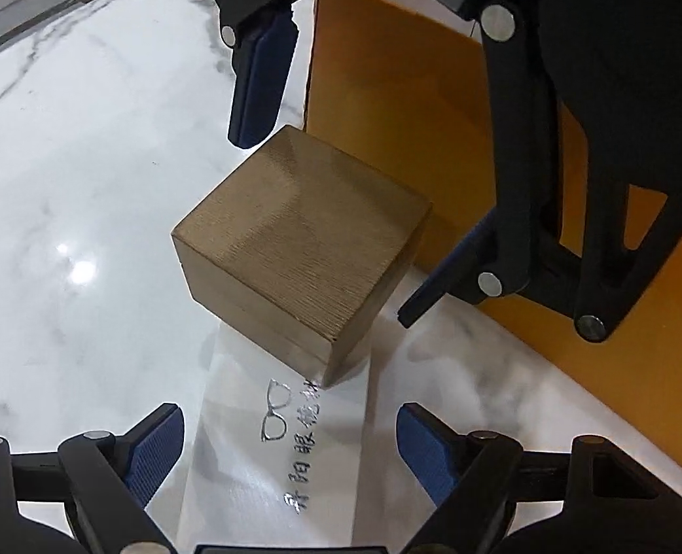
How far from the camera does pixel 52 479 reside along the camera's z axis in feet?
0.243

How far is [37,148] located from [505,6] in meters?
0.263

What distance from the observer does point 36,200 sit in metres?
0.217

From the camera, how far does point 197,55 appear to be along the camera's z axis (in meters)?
0.293

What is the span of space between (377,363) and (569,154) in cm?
10.6

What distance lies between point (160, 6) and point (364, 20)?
0.917 ft

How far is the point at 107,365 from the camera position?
17.7 centimetres

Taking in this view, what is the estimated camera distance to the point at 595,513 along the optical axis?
0.065 m

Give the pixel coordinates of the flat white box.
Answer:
[283, 475]

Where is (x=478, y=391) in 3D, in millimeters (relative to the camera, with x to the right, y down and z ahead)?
(56, 45, 189)

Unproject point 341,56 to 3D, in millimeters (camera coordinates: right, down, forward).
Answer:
(1, -75, 156)

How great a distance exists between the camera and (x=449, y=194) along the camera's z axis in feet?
0.573

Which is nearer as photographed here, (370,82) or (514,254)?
(514,254)

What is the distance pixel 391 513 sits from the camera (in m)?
0.159

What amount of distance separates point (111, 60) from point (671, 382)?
1.212 ft

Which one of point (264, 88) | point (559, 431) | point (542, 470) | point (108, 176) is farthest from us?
point (108, 176)

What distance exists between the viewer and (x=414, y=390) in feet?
0.609

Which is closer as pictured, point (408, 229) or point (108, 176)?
point (408, 229)
